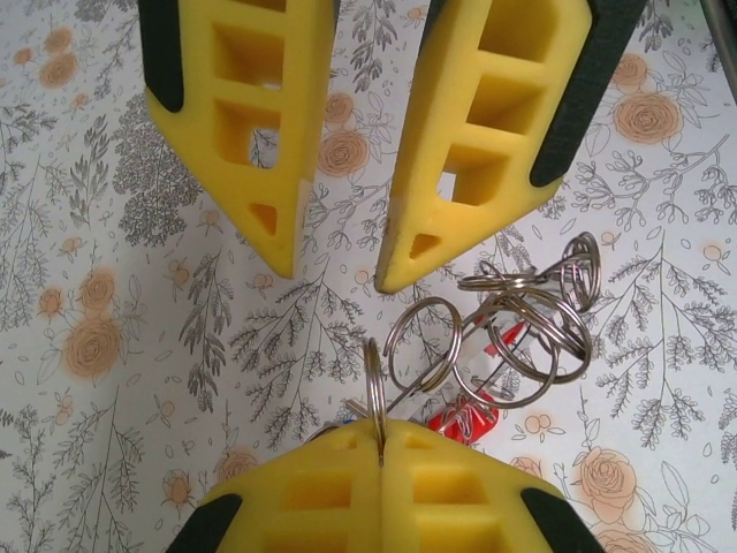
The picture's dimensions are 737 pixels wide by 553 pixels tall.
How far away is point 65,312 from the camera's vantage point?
0.32 m

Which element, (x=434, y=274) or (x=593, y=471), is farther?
(x=434, y=274)

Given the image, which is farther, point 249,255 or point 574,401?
point 249,255

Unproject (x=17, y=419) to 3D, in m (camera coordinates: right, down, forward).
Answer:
(-0.240, 0.097, 0.301)

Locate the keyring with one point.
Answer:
[507, 328]

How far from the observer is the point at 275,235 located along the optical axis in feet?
0.27

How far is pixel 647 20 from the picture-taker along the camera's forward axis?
12.22 inches

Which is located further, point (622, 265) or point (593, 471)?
point (622, 265)

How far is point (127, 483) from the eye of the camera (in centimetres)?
27.2

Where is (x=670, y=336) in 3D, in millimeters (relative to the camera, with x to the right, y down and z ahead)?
(161, 32, 240)

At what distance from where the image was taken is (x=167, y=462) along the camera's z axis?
0.27 meters

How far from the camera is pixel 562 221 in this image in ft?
0.90

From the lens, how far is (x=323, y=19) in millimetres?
70

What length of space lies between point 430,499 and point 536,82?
0.07 meters

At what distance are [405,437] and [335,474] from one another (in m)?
0.02

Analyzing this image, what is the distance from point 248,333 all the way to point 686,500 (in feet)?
0.83

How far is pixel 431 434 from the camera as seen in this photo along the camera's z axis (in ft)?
0.27

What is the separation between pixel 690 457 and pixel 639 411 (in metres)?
0.03
